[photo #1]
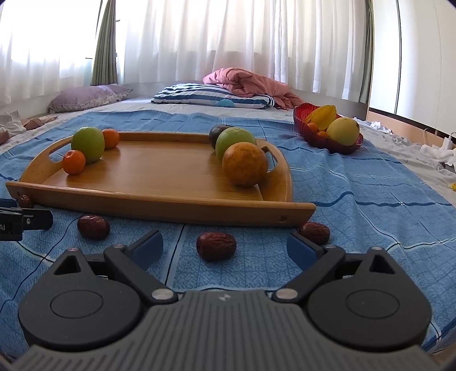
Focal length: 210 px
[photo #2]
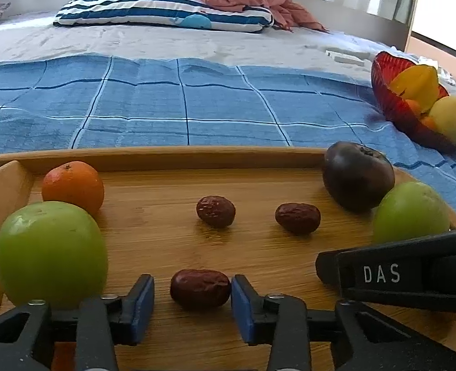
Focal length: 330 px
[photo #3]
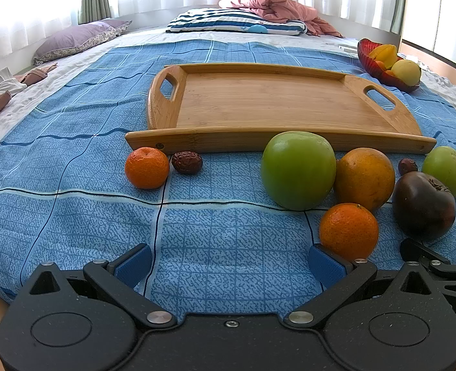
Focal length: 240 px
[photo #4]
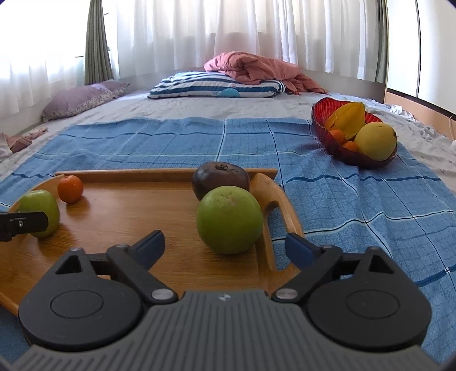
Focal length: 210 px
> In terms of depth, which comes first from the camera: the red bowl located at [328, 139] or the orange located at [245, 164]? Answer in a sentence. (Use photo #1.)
The closer one is the orange.
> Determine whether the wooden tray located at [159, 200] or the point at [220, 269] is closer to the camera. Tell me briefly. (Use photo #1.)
the point at [220, 269]
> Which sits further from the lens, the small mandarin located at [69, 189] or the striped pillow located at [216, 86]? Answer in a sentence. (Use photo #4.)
It's the striped pillow.
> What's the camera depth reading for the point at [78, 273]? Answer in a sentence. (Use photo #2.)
The depth is 129 mm.
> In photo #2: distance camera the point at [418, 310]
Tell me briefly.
Estimated at 182 mm.
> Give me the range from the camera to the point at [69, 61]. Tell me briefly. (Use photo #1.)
1049 mm from the camera.
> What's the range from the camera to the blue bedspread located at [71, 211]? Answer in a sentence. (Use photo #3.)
It's roughly 166 mm from the lens.
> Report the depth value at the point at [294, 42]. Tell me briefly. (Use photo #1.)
About 1396 mm.
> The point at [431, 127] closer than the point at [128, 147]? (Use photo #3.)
no
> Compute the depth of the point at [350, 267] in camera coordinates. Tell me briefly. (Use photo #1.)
Approximately 74 mm.
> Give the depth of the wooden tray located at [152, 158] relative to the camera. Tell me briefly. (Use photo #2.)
Maybe 255 mm.
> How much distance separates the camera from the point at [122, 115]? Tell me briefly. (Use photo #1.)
About 628 mm from the camera.
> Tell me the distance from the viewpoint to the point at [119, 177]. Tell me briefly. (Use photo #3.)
Close to 196 mm.
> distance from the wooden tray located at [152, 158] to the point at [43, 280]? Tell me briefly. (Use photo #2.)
Straight line: 151 mm.
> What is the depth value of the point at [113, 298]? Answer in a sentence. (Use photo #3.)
That's 66 mm.
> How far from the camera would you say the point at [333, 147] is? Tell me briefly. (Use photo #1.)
472 mm, roughly.
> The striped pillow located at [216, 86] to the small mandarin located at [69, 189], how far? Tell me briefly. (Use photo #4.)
Roughly 893 mm in a straight line.
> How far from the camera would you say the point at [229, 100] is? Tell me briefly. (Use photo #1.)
Around 1102 mm.
